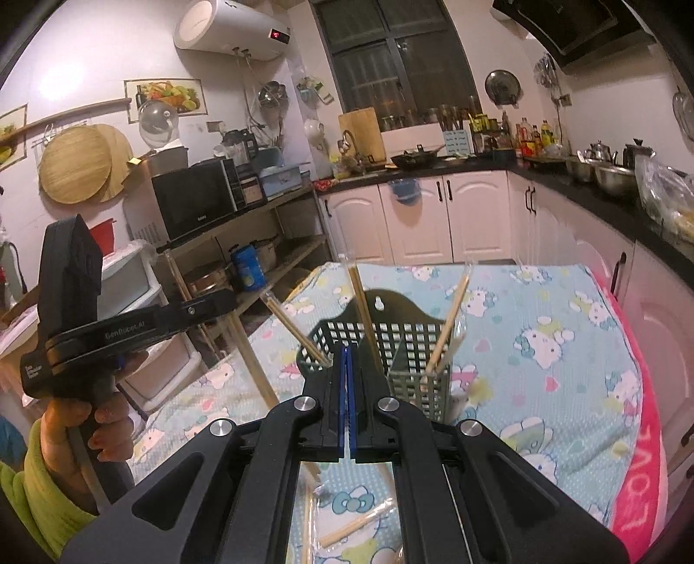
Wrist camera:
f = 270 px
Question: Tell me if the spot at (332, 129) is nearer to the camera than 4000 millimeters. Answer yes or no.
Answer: yes

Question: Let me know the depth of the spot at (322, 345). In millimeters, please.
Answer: 347 millimeters from the camera.

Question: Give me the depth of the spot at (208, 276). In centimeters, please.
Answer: Somewhere near 94.6 centimeters.

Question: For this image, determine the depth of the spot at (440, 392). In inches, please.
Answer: The camera is 9.6 inches from the spot at (440, 392).

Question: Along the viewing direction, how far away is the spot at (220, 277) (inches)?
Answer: About 38.8 inches.

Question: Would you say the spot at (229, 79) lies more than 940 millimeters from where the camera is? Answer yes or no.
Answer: yes

